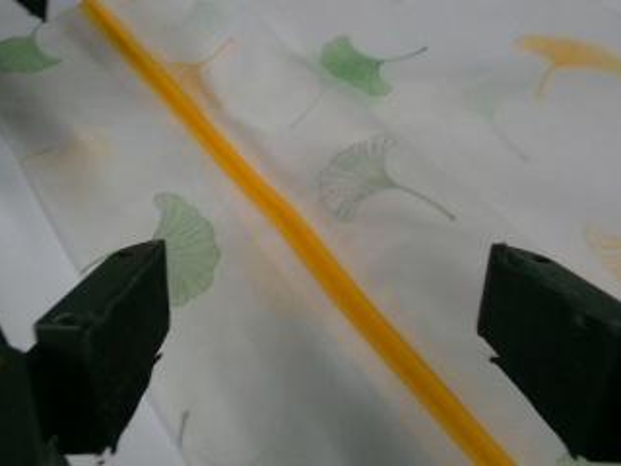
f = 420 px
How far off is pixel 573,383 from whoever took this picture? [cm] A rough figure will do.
8 cm

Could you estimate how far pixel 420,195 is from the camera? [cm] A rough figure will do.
19 cm

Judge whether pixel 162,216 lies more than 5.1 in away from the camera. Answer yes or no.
Yes

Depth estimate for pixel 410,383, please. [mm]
157 mm

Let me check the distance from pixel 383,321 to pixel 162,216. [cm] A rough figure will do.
11 cm

